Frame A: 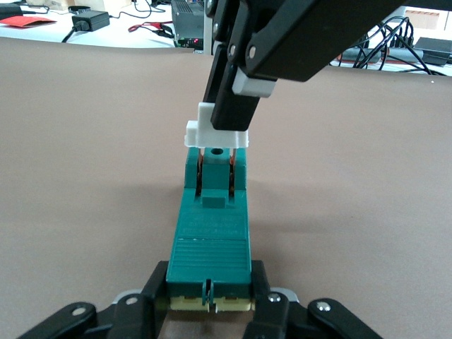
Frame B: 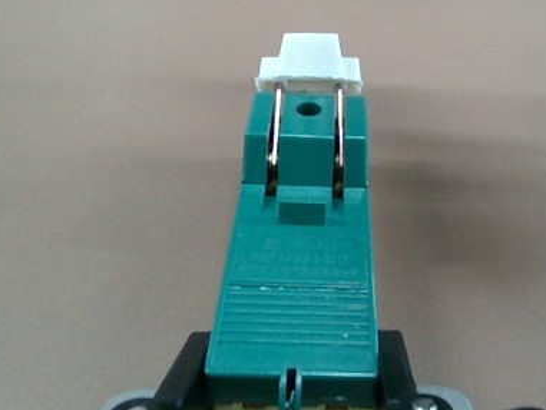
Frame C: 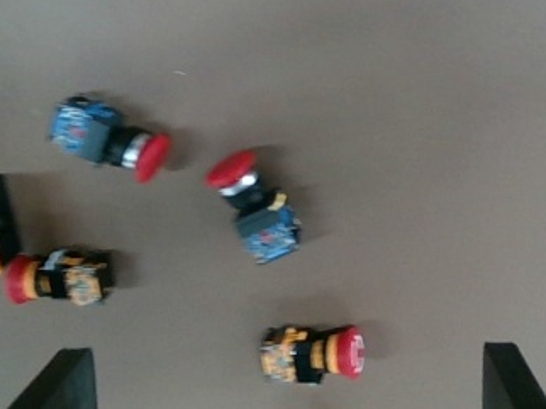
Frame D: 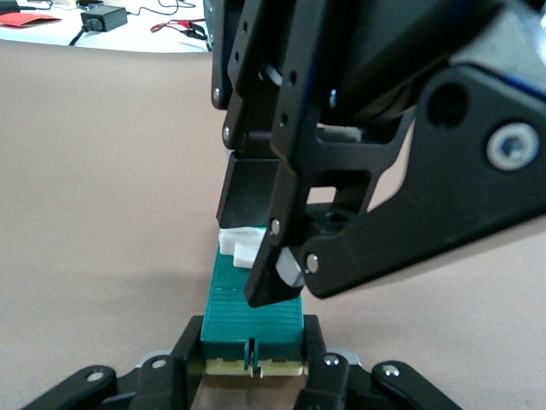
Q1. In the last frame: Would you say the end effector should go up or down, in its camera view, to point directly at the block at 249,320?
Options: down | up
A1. up

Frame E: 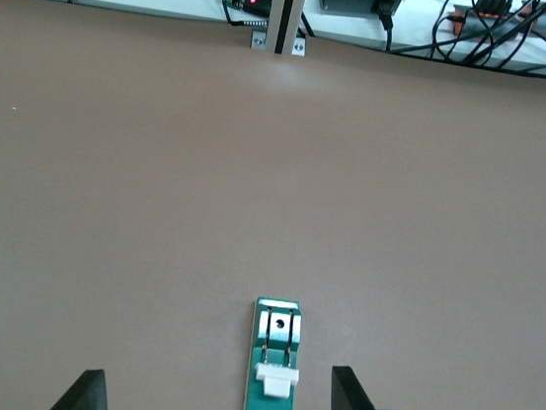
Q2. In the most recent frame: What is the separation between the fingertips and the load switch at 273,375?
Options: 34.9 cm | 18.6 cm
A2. 18.6 cm

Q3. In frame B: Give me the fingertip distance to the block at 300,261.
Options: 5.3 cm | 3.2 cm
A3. 3.2 cm

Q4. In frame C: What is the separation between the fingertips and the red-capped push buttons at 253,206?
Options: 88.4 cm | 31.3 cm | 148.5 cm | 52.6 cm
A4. 31.3 cm

